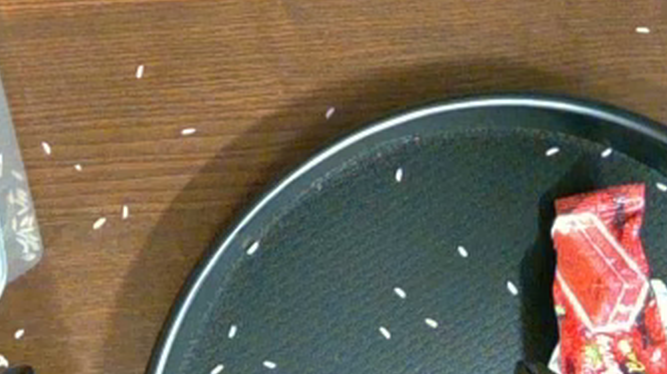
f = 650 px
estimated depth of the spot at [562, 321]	328 mm
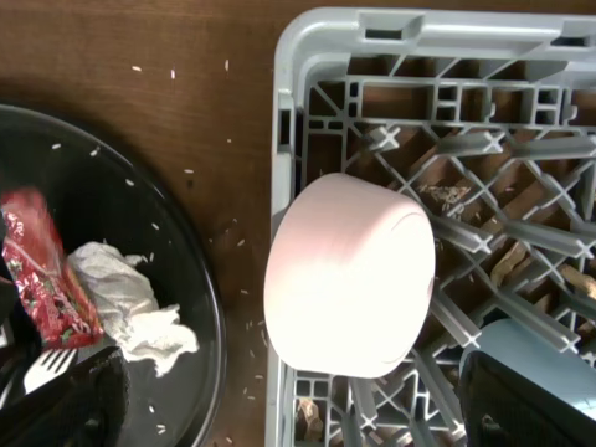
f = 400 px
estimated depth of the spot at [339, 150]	294 mm
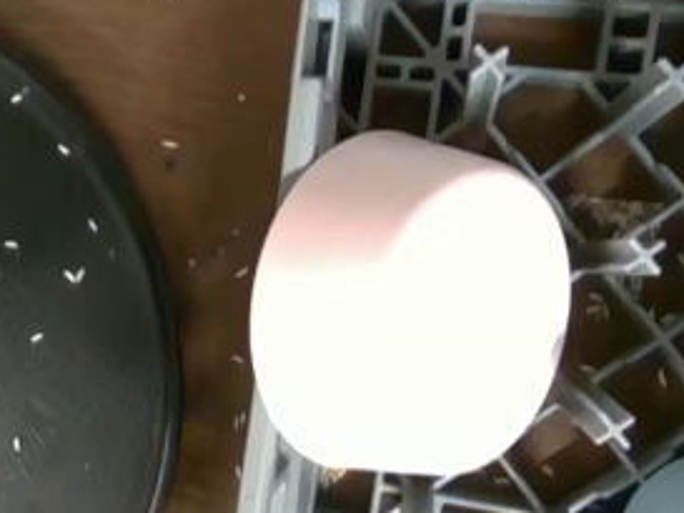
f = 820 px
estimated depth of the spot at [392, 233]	236 mm
